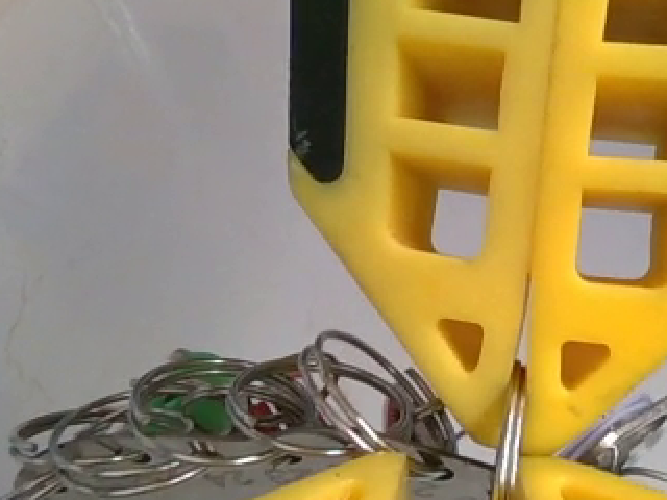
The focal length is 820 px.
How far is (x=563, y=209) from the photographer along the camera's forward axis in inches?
3.06

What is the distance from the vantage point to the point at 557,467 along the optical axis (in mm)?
84

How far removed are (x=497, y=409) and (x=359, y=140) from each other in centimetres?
3.2

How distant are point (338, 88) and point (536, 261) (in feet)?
0.085

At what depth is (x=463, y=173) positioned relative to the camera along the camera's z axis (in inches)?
3.26

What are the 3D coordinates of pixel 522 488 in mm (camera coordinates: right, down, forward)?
(19, 24, 83)

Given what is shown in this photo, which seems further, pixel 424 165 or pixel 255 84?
pixel 255 84

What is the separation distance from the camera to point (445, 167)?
82 mm

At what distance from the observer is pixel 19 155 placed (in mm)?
714

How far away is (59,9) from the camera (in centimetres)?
84.2

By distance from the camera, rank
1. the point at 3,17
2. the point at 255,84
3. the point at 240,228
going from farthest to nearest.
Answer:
the point at 3,17
the point at 255,84
the point at 240,228

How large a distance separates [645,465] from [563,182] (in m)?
0.414

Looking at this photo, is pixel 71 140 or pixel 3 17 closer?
pixel 71 140

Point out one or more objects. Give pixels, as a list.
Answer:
- thin keyring [501,457]

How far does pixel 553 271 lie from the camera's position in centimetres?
8.0

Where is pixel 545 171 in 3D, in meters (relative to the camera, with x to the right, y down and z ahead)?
(0.020, -0.008, 0.077)

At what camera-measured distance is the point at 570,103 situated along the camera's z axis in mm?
74

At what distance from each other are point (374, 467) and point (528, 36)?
0.154 feet
